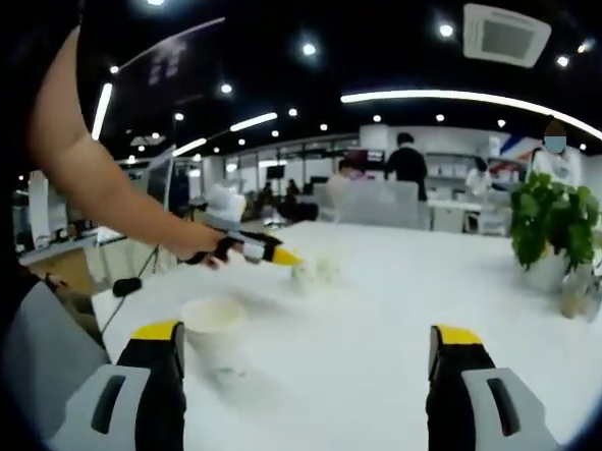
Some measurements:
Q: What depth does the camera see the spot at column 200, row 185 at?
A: around 5.25 m
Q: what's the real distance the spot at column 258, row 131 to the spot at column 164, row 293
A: around 5.56 m
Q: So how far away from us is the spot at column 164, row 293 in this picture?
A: around 0.44 m
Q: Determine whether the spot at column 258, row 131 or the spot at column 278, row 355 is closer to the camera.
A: the spot at column 278, row 355
